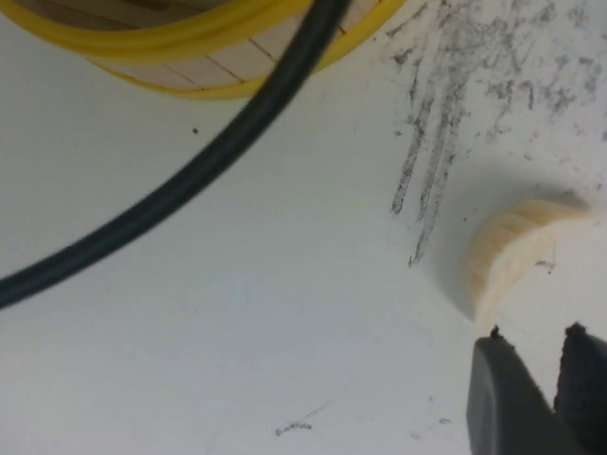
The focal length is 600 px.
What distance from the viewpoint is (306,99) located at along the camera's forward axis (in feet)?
0.862

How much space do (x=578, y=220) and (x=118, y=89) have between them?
0.215m

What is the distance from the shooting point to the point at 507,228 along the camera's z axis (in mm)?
211

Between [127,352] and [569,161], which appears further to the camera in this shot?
[127,352]

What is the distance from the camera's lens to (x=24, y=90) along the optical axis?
0.315 meters

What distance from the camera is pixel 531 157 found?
0.756ft

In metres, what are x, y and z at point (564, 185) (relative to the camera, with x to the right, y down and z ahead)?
(0.097, -0.016, 0.226)

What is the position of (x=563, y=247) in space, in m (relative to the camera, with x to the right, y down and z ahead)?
(0.096, 0.007, 0.225)

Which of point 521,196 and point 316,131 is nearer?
point 521,196

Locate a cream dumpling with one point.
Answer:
[513, 242]

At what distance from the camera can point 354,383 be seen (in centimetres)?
24.7

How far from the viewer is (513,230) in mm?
209

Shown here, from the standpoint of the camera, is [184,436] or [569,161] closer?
[569,161]

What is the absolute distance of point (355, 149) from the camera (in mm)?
254

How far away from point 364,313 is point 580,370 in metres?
0.151

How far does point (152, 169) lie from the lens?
0.937 feet

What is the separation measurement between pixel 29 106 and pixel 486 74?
0.227 meters

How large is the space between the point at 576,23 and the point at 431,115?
61mm
